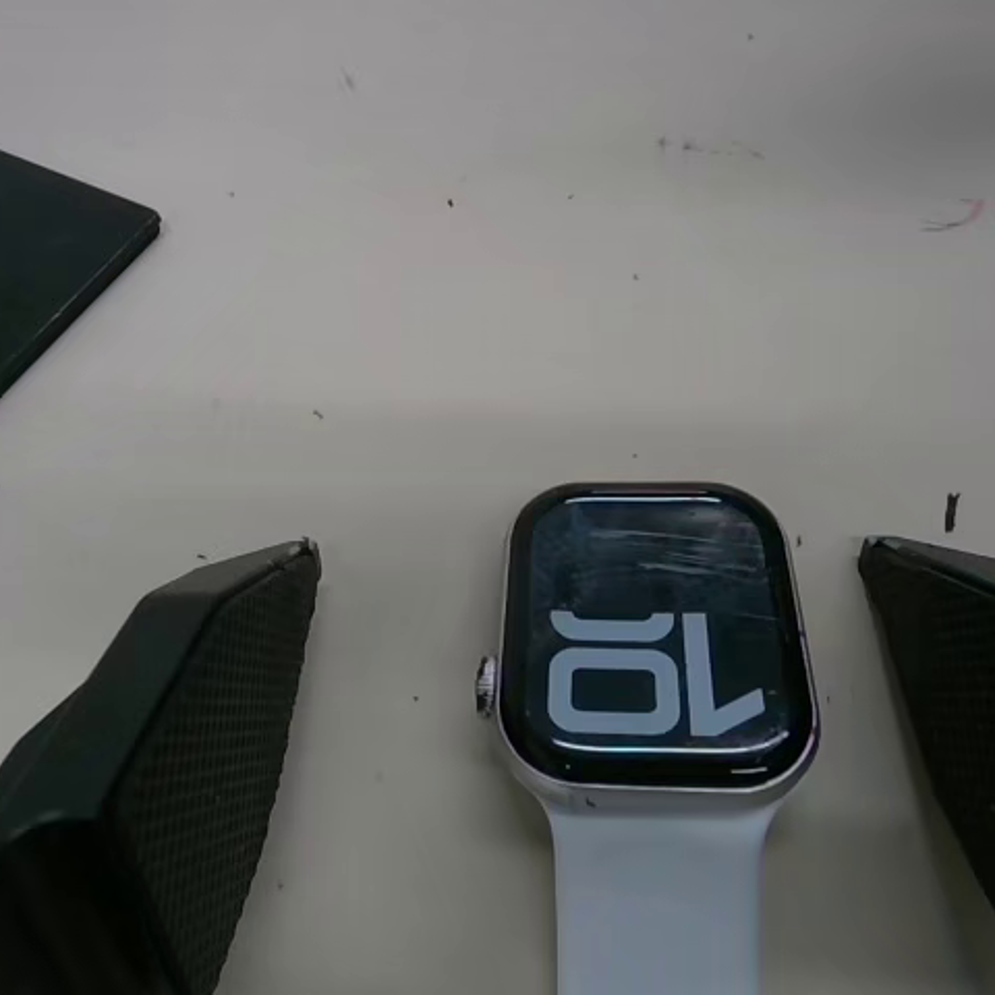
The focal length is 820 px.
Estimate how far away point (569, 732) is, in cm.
8.4
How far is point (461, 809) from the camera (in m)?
0.095
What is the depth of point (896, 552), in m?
0.097
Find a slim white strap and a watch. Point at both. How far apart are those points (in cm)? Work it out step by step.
Slim white strap: at (654, 890), depth ≈ 8.3 cm
Watch: at (645, 695), depth ≈ 8.6 cm
Gap across the image ≈ 1.9 cm
Depth gap = 8.6 - 8.3 = 0.3 cm
Total distance = √(gap across the image² + depth gap²) = √(1.9² + 0.3²) = 1.9 cm
